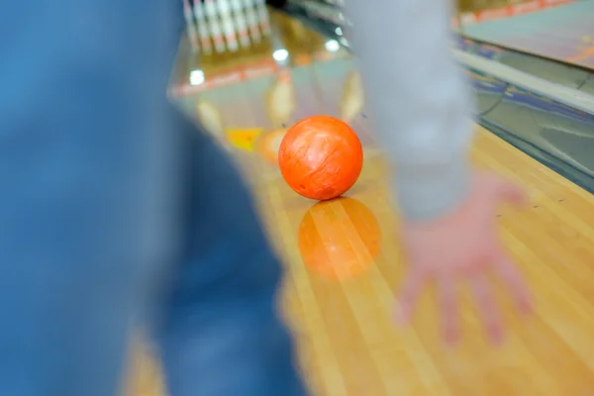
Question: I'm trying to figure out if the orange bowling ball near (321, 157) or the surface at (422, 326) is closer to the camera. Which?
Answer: The surface at (422, 326).

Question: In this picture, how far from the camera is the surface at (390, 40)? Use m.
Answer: Roughly 1.441 m.

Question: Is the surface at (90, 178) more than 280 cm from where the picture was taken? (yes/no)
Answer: No.

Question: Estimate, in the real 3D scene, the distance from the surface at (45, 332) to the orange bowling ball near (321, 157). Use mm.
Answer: Roughly 1343 mm.

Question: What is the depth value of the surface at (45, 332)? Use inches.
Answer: Roughly 51.3 in.

